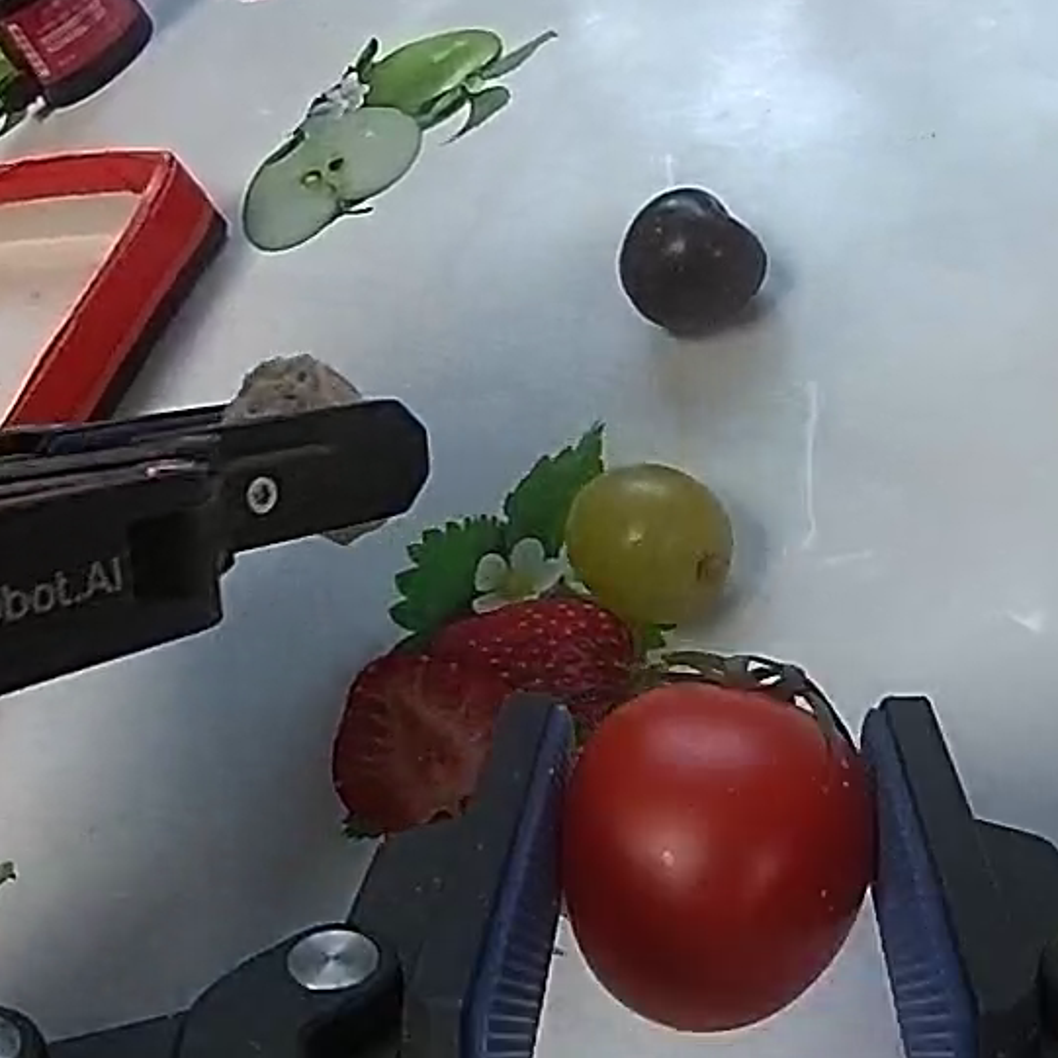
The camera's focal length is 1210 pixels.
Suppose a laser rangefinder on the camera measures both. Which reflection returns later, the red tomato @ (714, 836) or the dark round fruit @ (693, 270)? The dark round fruit
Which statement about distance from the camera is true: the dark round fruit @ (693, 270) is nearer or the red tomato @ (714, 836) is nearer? The red tomato is nearer
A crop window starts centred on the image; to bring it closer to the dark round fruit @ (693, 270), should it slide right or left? Right
